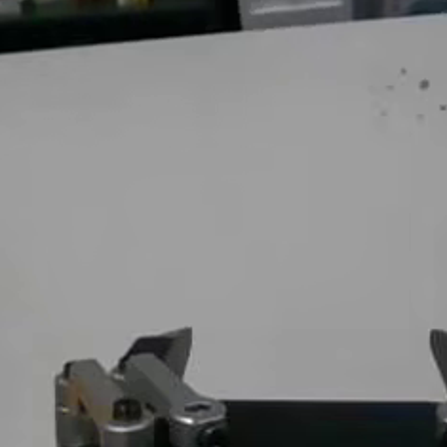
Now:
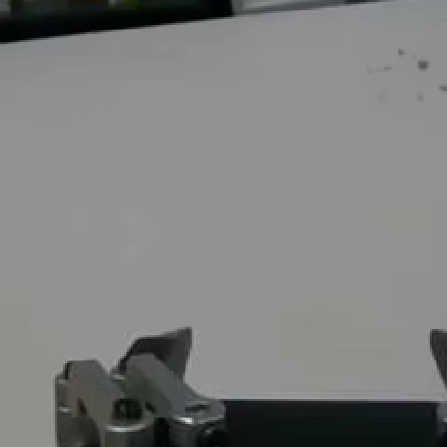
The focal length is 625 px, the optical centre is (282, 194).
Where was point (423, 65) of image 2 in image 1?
[424, 85]
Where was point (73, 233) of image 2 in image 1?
[85, 243]
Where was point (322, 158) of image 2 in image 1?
[324, 176]
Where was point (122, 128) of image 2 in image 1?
[133, 141]
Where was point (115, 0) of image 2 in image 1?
[123, 3]
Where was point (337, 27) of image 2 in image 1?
[342, 44]
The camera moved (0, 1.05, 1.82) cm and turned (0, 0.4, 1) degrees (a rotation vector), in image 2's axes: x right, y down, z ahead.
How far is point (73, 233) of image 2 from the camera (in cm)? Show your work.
Same point in image 1: (85, 243)
Lens distortion: small
Corrected for the turn = (85, 243) rotated by (0, -0.4, -1) degrees = (81, 247)
Parallax in y = 247 - 233 = 14 px
Pixels from centre = 247 - 194 = 53 px
Depth = (focal length * move down - pixels from centre * move ahead) / parallax = (625 * 1.05 - 53 * 1.82) / 14 = (656.25 - 96.46) / 14 = 559.79 / 14 = 40.0 cm
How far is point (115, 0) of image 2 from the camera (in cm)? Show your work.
Same point in image 1: (123, 3)
Lens distortion: small
Corrected for the turn = (123, 3) rotated by (0, -0.4, -1) degrees = (115, 5)
Parallax in y = 5 - 0 = 5 px, too small to triangulate
Depth by eye ≈ 171.9 cm
